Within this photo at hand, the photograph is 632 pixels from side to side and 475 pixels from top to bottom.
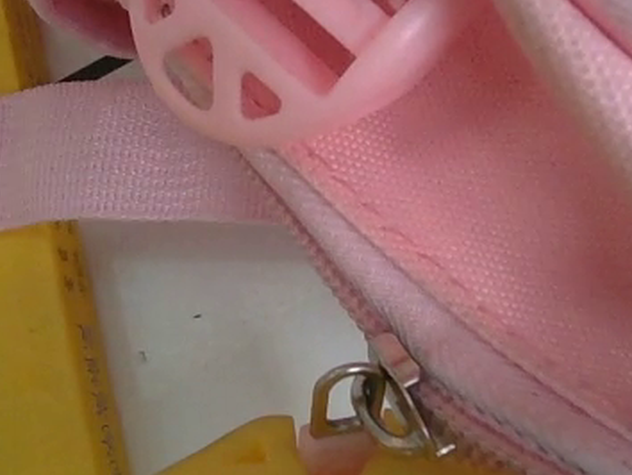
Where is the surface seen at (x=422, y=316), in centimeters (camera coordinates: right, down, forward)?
(1.0, 0.8, 6.9)

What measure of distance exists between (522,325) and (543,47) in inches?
1.05

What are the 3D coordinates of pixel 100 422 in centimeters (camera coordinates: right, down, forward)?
(-3.6, 3.1, 11.9)

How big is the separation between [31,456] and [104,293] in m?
0.03

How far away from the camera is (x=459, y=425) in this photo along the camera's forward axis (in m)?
0.07

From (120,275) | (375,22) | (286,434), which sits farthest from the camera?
(120,275)

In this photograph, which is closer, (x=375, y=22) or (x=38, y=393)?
(x=375, y=22)

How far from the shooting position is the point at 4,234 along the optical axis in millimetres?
122

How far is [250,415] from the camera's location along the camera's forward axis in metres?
0.13

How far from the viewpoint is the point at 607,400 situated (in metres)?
0.06

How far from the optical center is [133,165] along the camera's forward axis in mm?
113

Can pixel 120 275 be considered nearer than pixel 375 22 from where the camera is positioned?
No

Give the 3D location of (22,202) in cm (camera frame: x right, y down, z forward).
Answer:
(-5.1, -0.6, 12.2)

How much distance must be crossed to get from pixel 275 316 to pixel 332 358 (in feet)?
0.04

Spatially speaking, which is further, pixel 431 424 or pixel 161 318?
pixel 161 318

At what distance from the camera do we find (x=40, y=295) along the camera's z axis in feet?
0.39

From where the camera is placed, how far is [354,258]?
0.07 m

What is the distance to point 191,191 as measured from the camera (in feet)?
0.37

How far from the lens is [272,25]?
0.07 m

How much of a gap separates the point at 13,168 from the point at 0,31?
2.7 cm

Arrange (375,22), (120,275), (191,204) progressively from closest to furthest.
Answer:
1. (375,22)
2. (191,204)
3. (120,275)
